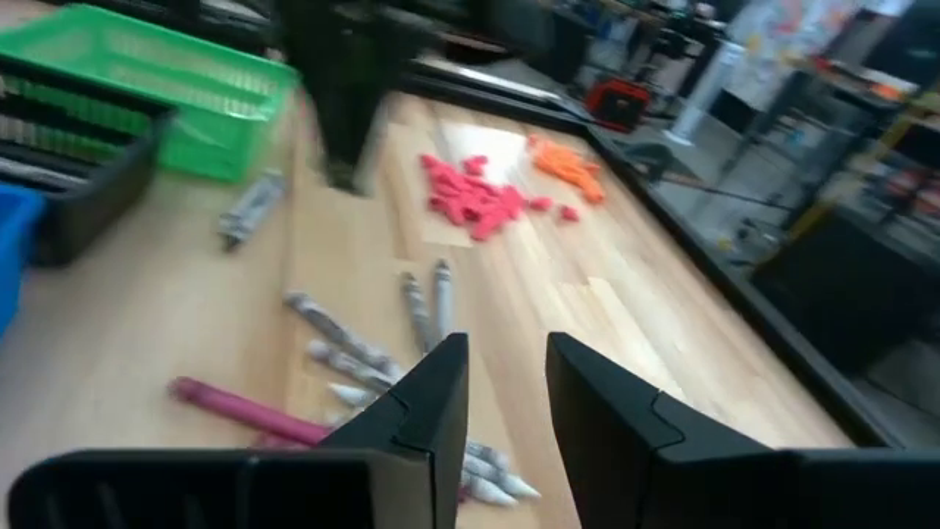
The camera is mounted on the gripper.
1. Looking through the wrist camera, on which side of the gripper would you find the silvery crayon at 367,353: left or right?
left
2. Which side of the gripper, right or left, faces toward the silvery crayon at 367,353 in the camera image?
left
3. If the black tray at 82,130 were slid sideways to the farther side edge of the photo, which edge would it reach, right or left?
right
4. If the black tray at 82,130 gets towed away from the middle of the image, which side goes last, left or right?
right
